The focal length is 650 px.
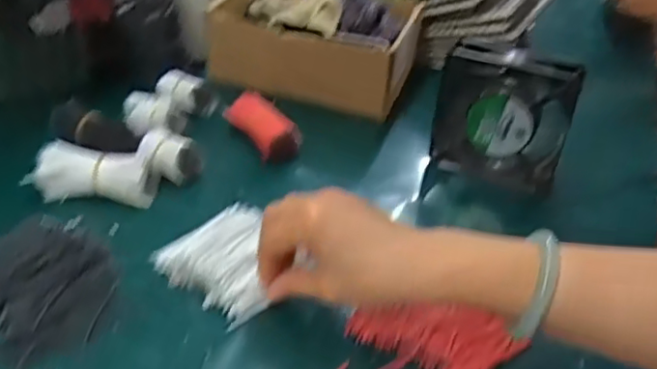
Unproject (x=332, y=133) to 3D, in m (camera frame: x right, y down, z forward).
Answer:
(0.004, -0.051, 0.654)

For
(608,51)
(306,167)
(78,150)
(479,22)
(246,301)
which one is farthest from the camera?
(608,51)

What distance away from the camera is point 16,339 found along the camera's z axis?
1.308 ft

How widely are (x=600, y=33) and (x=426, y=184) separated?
48.5cm

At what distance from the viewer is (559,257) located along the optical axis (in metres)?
0.386

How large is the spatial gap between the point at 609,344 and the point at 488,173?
257mm

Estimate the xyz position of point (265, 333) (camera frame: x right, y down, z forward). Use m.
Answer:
(-0.044, 0.103, 0.448)

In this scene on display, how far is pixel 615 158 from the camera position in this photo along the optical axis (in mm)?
1039

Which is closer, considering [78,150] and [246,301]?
[246,301]

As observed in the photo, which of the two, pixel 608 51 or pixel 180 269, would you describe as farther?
pixel 608 51

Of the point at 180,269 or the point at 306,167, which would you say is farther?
the point at 306,167

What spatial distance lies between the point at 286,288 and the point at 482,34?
18.50 inches

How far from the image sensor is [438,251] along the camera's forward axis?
38.3 cm

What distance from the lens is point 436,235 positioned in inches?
15.54

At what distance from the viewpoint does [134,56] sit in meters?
0.684

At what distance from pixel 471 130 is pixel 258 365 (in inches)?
11.41

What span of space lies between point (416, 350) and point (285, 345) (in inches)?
3.71

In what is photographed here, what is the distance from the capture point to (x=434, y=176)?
627 mm

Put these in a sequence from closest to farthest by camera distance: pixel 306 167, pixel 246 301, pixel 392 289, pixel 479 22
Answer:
1. pixel 392 289
2. pixel 246 301
3. pixel 306 167
4. pixel 479 22

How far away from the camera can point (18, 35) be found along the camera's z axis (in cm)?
61.7

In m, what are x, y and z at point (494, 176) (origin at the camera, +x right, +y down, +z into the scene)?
(0.158, -0.008, 0.618)

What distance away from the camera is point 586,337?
1.272 feet

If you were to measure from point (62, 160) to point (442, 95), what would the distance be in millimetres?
330
